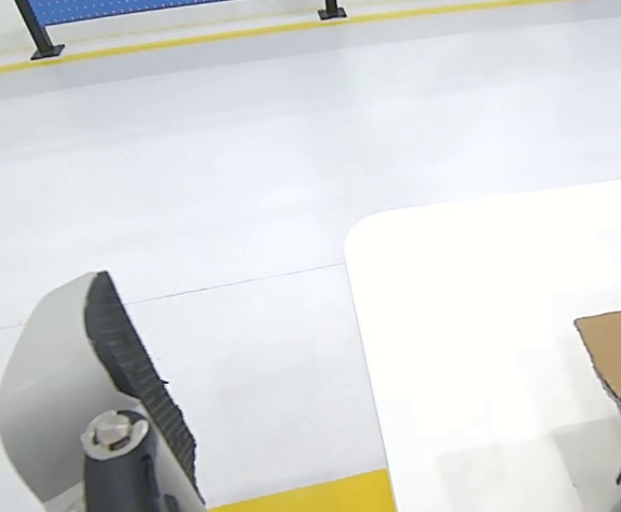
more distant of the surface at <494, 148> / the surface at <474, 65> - The surface at <474, 65>
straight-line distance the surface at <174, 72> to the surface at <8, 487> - 187 centimeters
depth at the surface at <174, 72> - 245 centimeters
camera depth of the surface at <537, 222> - 46 centimeters
